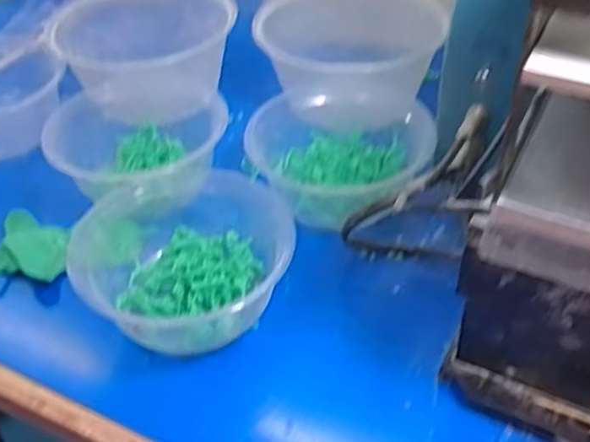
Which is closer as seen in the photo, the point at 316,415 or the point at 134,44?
the point at 316,415

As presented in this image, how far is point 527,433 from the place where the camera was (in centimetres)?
37.2

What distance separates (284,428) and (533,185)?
0.20 m

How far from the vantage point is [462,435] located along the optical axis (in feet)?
1.22

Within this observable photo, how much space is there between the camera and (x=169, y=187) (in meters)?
0.49

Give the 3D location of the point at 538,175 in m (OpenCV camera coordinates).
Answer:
(0.107, -0.020, 0.295)

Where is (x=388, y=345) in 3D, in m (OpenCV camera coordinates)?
(0.058, 0.078, 0.421)

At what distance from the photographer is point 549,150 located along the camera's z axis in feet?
1.01

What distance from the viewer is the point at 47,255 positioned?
0.47 meters

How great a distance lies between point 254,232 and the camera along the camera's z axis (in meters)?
0.47

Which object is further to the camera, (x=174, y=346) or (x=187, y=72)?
(x=187, y=72)

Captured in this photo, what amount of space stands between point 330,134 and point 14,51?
0.41 meters

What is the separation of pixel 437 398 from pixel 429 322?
53 millimetres

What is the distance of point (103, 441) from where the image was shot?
0.39 meters

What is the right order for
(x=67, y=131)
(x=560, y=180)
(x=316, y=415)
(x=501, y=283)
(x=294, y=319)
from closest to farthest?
(x=560, y=180), (x=501, y=283), (x=316, y=415), (x=294, y=319), (x=67, y=131)

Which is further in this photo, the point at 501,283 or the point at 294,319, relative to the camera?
the point at 294,319

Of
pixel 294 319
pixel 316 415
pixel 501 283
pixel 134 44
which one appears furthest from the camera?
pixel 134 44

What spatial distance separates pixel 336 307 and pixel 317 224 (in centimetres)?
7.8

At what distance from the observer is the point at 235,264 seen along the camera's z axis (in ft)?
1.44

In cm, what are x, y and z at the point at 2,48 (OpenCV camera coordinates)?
(-32.2, -19.0, 74.7)

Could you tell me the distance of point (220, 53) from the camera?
0.61 meters

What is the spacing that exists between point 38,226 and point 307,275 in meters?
0.20

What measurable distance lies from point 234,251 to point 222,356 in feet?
0.23
